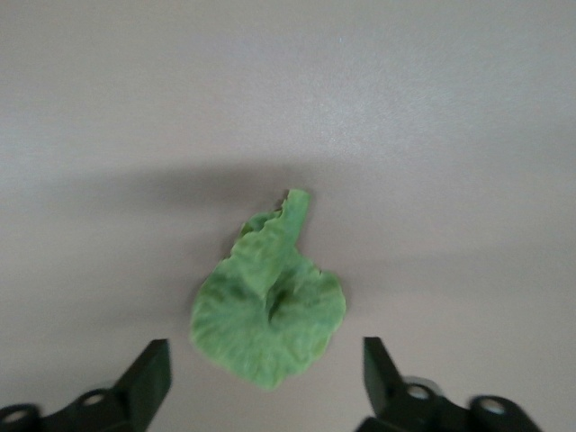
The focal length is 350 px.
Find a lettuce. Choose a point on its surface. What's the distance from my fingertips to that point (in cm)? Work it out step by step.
Where the fingertips would meet: at (267, 344), depth: about 16.4 cm
Lettuce: at (268, 310), depth: about 22.5 cm
Ahead = object depth - fingertip depth = 22.5 - 16.4 = 6.1 cm
Right of the fingertips: about -0.3 cm
Down from the fingertips: about 0.1 cm
Distance = sqrt(ahead^2 + right^2 + down^2) = sqrt(6.1^2 + (-0.3)^2 + 0.1^2) = 6.1 cm
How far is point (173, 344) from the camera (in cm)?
23.0
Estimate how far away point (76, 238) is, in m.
0.216
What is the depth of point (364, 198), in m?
0.210
